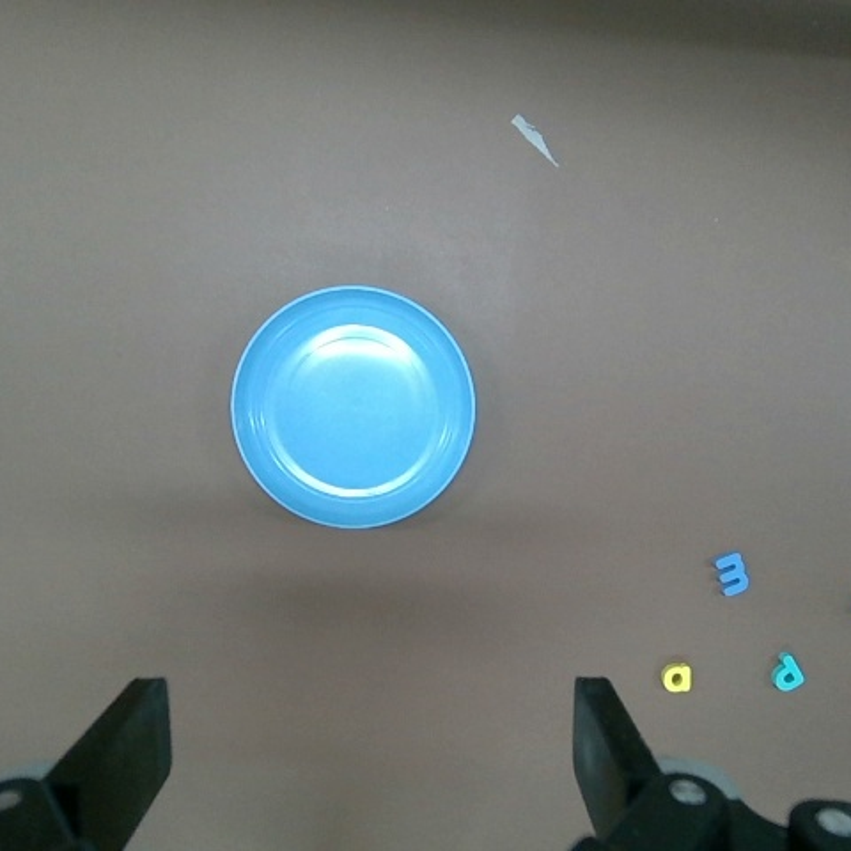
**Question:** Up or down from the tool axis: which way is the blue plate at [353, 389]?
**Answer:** Move the gripper up.

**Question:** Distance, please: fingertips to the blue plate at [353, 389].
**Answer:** Close to 42.3 centimetres.

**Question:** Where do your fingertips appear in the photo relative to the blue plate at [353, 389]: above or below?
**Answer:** In the photo, the fingertips are below the blue plate at [353, 389].

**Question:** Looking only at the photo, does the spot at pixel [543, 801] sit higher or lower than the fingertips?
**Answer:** In the photo, the spot at pixel [543, 801] appears lower than the fingertips.

